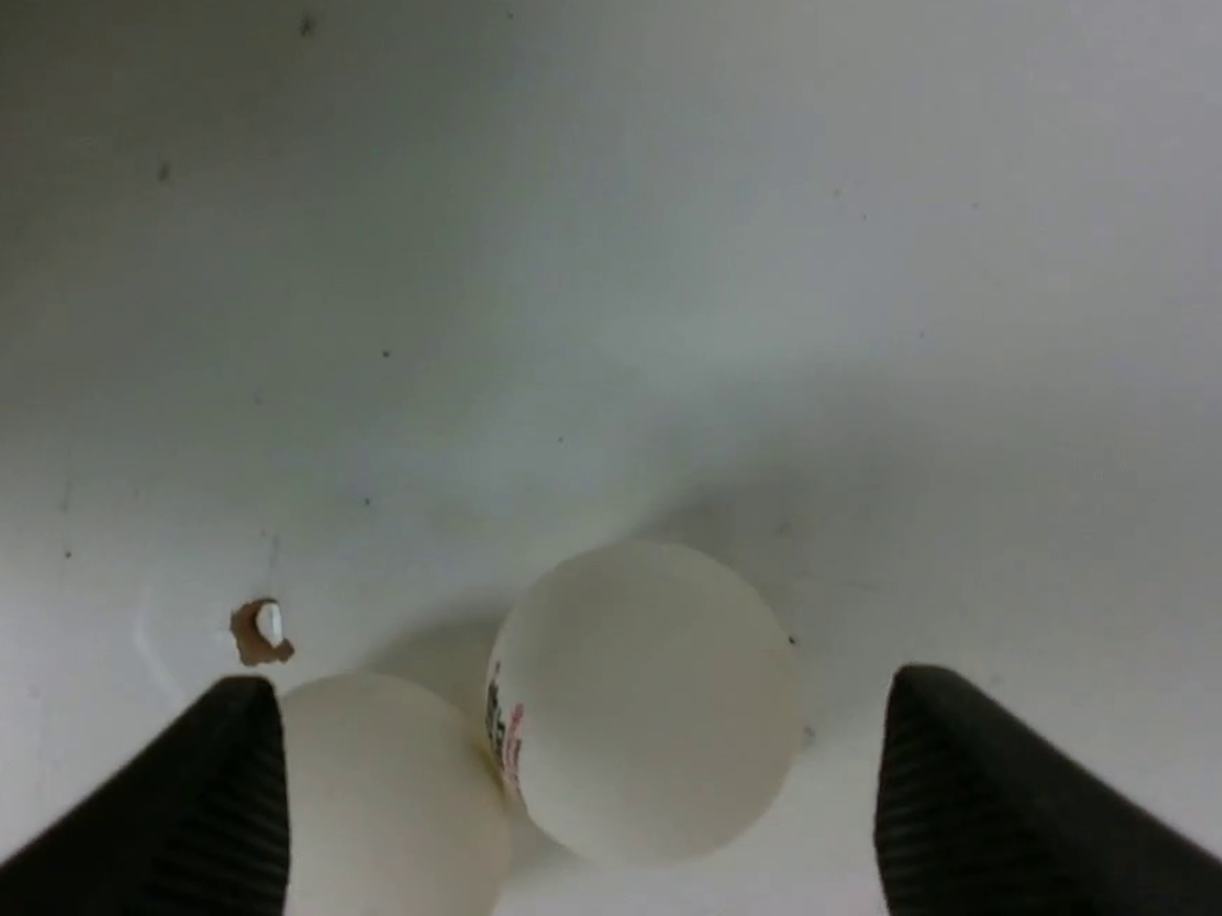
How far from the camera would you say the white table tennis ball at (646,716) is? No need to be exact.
Around 15 centimeters.
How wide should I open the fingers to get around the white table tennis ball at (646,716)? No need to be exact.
Approximately 4 centimeters.
